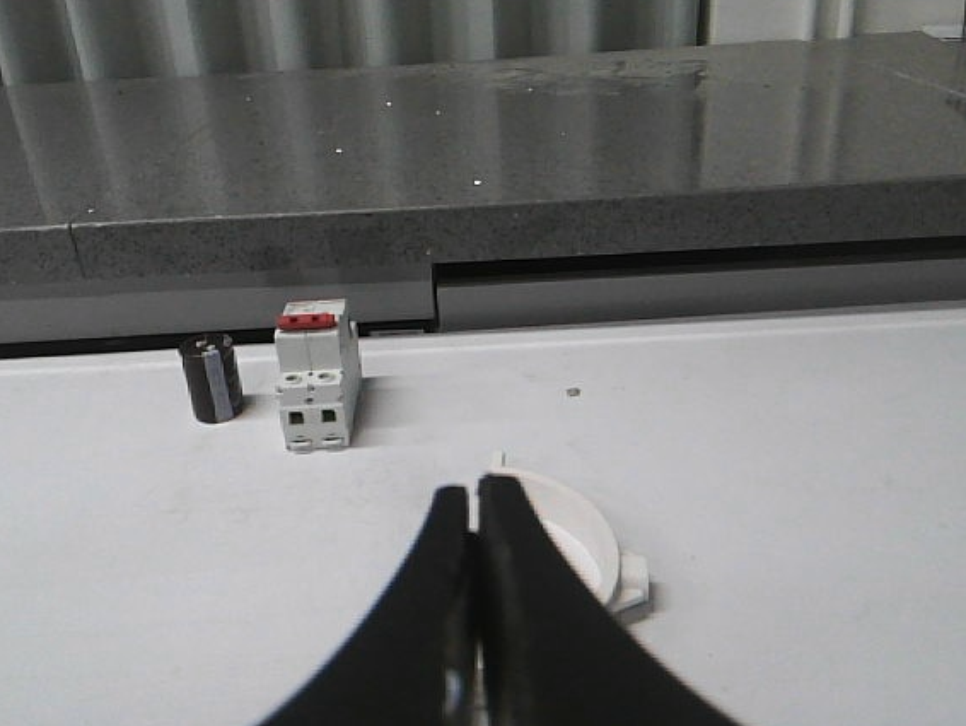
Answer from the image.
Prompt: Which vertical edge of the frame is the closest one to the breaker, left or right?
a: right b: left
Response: b

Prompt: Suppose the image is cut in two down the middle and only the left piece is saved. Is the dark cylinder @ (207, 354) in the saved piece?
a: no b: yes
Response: b

